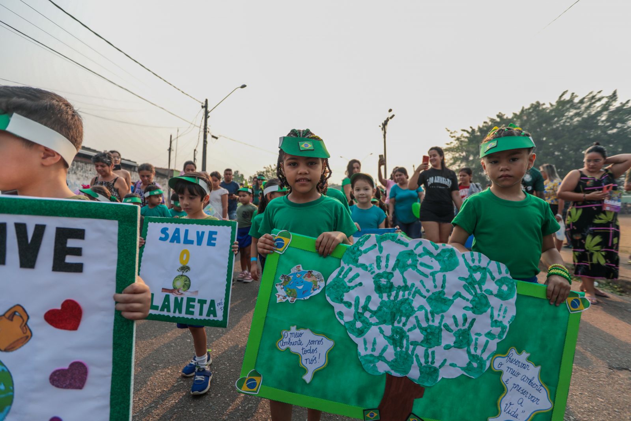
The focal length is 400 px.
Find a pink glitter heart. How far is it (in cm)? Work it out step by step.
Position in the image: (70, 376)
Opposite edges: (49, 381), (87, 371)
Size in the image = sqrt((87 - 49)^2 + (381 - 371)^2) = 39 px
True size: about 8.4 cm
Distance from the camera = focal length * true size / size in the image = 400 * 8.4 / 39 = 86.2 cm
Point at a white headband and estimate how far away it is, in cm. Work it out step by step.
Position in the image: (42, 136)
Opposite edges: (10, 120), (75, 154)
Size in the image = sqrt((75 - 10)^2 + (154 - 120)^2) = 73 px
True size: about 16.8 cm
Distance from the camera = focal length * true size / size in the image = 400 * 16.8 / 73 = 92.1 cm
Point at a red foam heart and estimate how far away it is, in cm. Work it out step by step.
Position in the image: (65, 315)
Opposite edges: (44, 319), (83, 311)
Size in the image = sqrt((83 - 44)^2 + (319 - 311)^2) = 40 px
True size: about 8.4 cm
Distance from the camera = focal length * true size / size in the image = 400 * 8.4 / 40 = 84.0 cm
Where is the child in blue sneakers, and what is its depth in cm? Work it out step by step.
Position in the image: (195, 210)
Opposite edges: (193, 172), (200, 394)
Size in the image = sqrt((200 - 193)^2 + (394 - 172)^2) = 222 px
True size: about 105.0 cm
Distance from the camera = focal length * true size / size in the image = 400 * 105.0 / 222 = 189.2 cm
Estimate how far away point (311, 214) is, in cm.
140.9
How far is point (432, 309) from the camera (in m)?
1.13
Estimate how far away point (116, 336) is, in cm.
85.4
